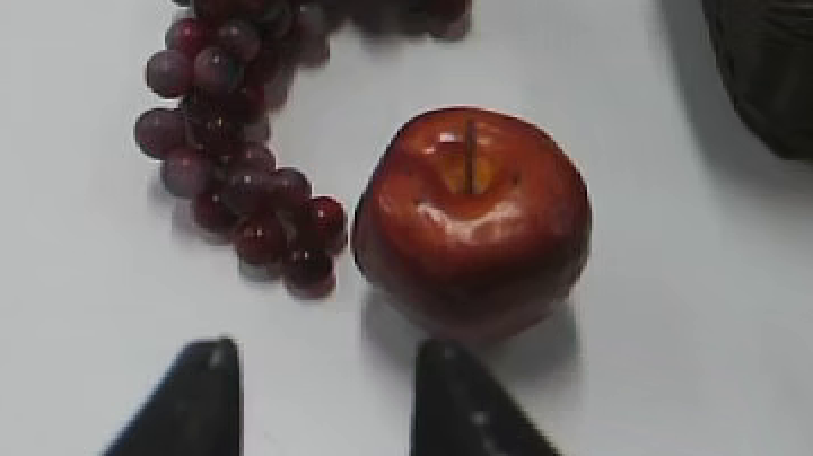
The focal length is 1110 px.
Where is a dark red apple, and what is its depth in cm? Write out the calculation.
Pixel: (473, 213)
Edge pixels: (372, 174), (576, 276)
Apparent size = √((576 − 372)² + (276 − 174)²) = 228 px
Physical size ≈ 6.7 cm
Depth = focal length × physical size ÷ apparent size = 1110 × 6.7 ÷ 228 = 32.6 cm
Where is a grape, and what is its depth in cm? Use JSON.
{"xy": [156, 125], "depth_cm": 40.1}
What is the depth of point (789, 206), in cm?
41.2
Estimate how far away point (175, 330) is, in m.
0.382
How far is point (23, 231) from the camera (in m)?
0.411
